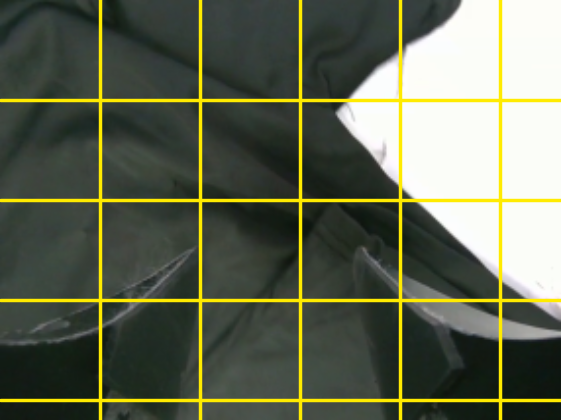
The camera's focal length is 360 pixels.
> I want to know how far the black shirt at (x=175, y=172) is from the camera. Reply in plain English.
19.6cm or so.
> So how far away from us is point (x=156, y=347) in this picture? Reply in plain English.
Around 9.3cm.
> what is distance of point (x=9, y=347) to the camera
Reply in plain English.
4.4cm or so.
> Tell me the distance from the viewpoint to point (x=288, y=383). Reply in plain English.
About 21.0cm.
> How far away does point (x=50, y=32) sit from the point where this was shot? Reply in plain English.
It's roughly 19.4cm from the lens.
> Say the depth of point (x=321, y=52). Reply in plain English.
Depth: 16.6cm.
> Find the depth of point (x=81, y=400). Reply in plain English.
About 6.1cm from the camera.
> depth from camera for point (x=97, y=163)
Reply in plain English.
It's about 20.5cm away.
